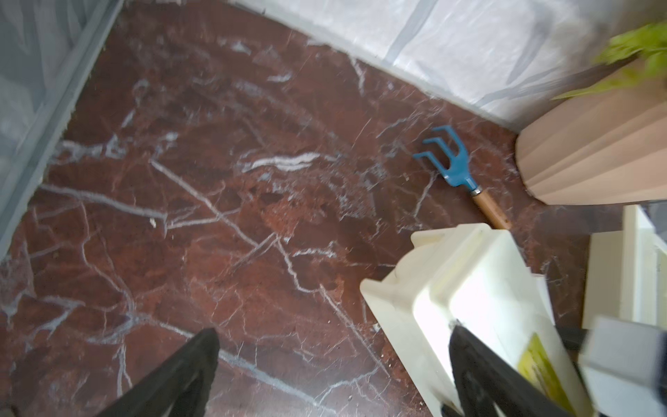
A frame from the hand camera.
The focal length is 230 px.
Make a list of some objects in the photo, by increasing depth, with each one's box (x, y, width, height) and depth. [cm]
1. white plastic container: [361, 224, 232, 193], 14.6 cm
2. blue hand rake: [413, 125, 99, 105], 36.3 cm

